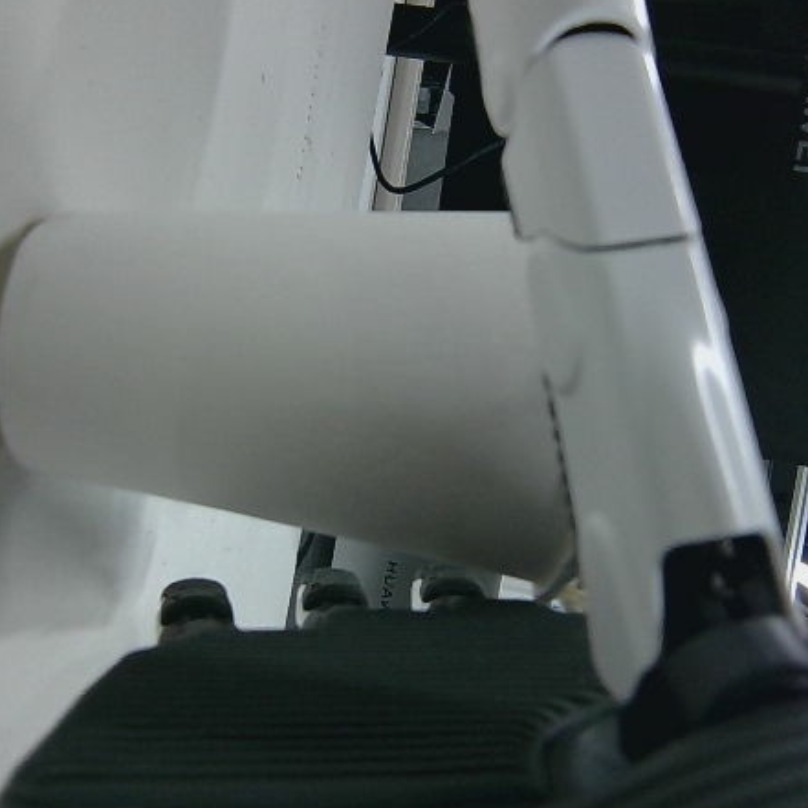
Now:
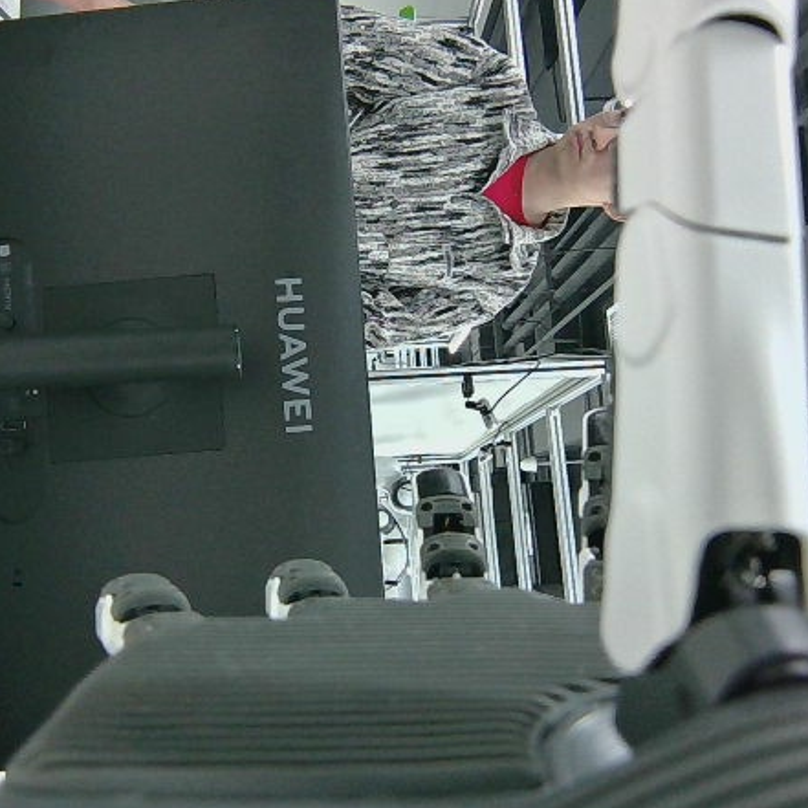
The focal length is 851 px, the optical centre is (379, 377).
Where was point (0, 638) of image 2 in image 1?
hidden
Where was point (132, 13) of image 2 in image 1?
out of view
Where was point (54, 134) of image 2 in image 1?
out of view
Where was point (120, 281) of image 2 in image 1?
[667, 4]
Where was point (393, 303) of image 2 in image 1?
hidden
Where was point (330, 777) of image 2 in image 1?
on the gripper
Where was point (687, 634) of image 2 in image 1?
on the gripper
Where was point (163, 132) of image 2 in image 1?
out of view
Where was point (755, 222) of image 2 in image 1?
moved
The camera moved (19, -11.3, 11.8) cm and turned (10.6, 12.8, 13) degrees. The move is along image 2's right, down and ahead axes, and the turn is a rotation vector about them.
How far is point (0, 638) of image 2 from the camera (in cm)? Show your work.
Match in image 1: hidden, so can't triangulate
Depth: about 57.2 cm
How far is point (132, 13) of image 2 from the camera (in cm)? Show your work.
Match in image 1: out of view, so can't triangulate
Depth: about 61.0 cm
